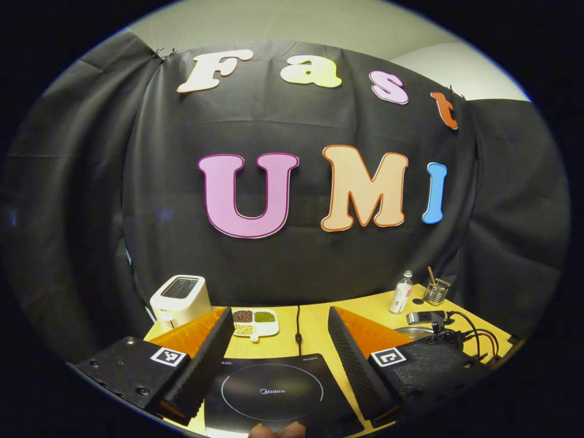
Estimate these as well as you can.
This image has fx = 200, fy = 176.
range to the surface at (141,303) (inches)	21.6
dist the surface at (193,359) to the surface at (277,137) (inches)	23.6
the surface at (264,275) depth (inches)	24.9
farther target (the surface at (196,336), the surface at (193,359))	surface at (196,336)
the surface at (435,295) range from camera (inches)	21.5
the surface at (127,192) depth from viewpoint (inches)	19.5
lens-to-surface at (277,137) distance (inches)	21.3
